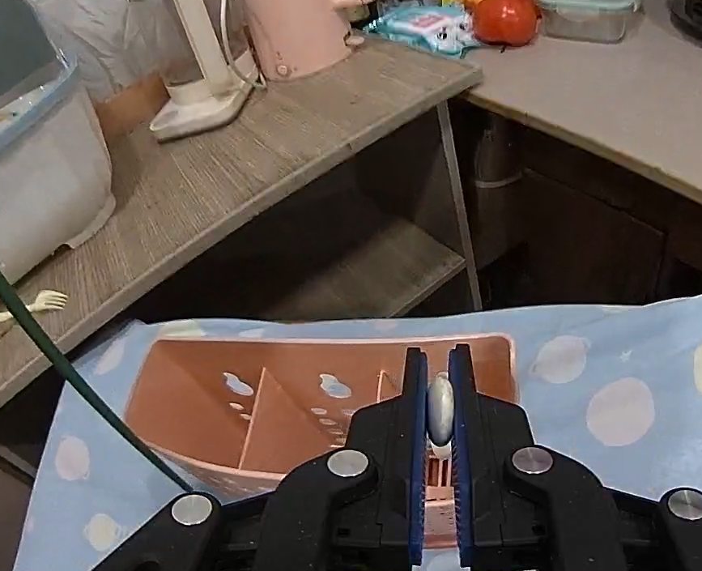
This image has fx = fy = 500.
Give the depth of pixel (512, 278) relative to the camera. 96.0 cm.
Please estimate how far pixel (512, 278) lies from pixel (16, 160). 86.6 cm.
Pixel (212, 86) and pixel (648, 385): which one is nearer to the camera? Pixel (648, 385).
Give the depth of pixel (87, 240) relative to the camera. 54.9 cm.
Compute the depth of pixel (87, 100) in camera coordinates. 50.0 cm.
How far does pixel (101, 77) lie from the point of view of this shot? 68.3 cm.
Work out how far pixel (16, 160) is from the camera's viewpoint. 42.7 cm.
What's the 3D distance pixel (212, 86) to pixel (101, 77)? 24.4 cm.
